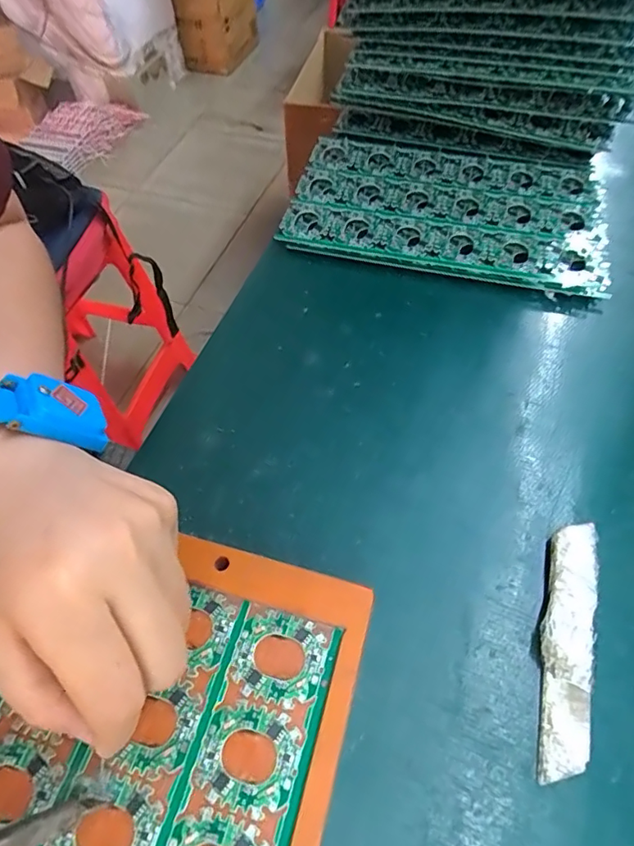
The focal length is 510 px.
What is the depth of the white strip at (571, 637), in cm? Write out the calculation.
Edge pixels: (572, 526), (561, 780)
Actual size ≈ 10.4 cm
Size in the image = √((572 − 561)² + (780 − 526)²) = 254 px
Distance = focal length × actual size ÷ size in the image = 510 × 10.4 ÷ 254 = 20.9 cm
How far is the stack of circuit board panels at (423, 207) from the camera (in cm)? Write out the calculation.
Edge pixels: (292, 195), (606, 235)
Actual size ≈ 22.1 cm
Size in the image = √((606 − 292)² + (235 − 195)²) = 317 px
Distance = focal length × actual size ÷ size in the image = 510 × 22.1 ÷ 317 = 35.6 cm
